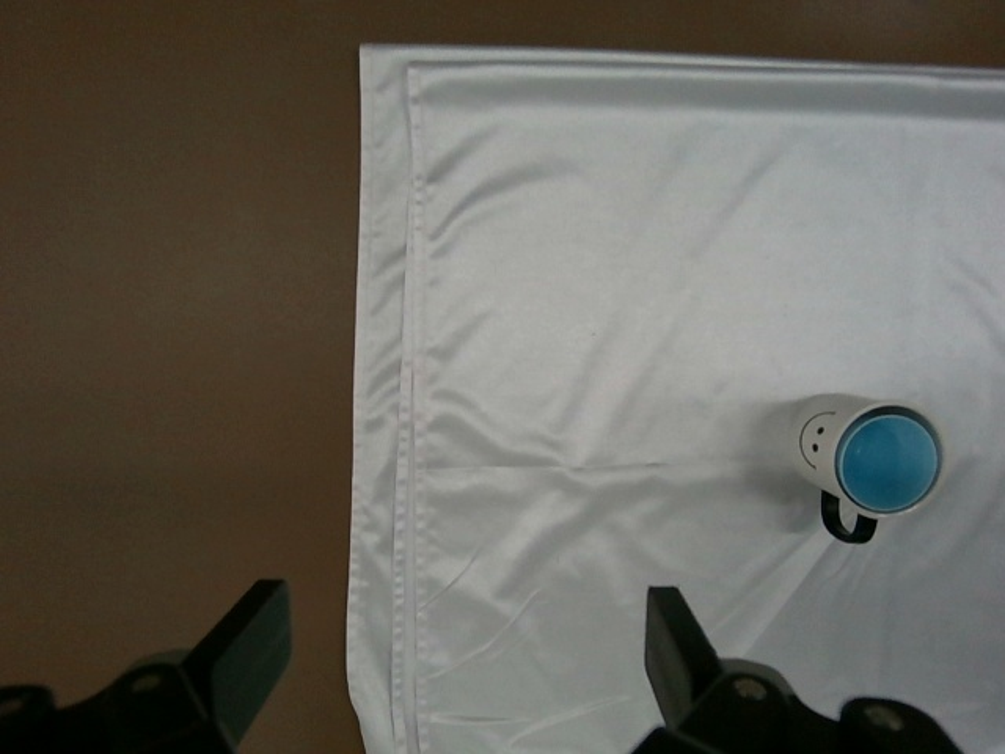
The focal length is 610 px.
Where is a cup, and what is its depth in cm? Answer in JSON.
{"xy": [870, 454], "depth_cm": 47.2}
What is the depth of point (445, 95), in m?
0.529
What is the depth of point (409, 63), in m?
0.527
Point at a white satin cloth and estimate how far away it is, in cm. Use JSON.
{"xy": [625, 255], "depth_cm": 54.5}
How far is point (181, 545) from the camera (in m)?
0.572
